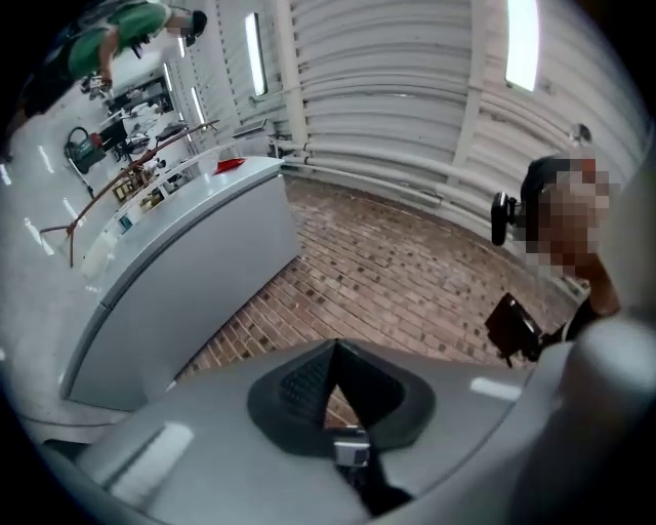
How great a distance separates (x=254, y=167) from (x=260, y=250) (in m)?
0.37

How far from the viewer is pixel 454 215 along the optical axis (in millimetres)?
1143

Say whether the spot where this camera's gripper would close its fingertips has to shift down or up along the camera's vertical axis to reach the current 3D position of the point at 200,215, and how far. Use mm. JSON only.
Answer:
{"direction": "up", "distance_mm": 209}

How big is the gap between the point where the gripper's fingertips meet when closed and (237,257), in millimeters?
653

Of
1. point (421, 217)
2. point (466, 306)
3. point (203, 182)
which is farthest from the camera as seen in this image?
point (421, 217)

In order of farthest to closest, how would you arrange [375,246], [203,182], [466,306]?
[375,246]
[466,306]
[203,182]

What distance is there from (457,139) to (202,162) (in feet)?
7.82

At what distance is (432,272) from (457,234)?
21.65 inches

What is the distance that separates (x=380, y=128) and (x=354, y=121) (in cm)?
32.7

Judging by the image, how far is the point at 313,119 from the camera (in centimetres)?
157.8

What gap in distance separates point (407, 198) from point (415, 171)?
0.883 feet

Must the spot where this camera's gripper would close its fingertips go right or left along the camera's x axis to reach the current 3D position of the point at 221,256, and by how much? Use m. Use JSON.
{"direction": "left", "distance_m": 0.451}

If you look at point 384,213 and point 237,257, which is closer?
point 237,257

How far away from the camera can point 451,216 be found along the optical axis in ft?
3.83

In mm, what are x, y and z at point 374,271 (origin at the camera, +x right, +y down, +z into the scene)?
(249, 48, 911)

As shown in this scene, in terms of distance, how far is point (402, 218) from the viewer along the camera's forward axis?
1215 millimetres

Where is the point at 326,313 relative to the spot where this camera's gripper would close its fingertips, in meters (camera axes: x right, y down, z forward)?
(-0.042, 0.203, 0.661)

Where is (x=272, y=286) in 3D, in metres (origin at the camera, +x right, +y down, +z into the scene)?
(-0.365, 0.141, 0.889)

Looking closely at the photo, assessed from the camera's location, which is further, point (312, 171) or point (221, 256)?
point (312, 171)

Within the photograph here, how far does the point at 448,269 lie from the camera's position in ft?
2.88

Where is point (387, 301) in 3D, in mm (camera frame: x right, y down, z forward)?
(291, 206, 784)

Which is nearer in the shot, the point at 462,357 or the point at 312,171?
the point at 462,357

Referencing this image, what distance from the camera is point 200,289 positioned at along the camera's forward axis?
0.51 meters

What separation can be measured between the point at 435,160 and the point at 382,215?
82.1cm

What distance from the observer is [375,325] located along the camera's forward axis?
2.338 feet

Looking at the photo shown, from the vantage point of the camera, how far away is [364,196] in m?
1.48

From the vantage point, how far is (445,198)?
1.09 metres
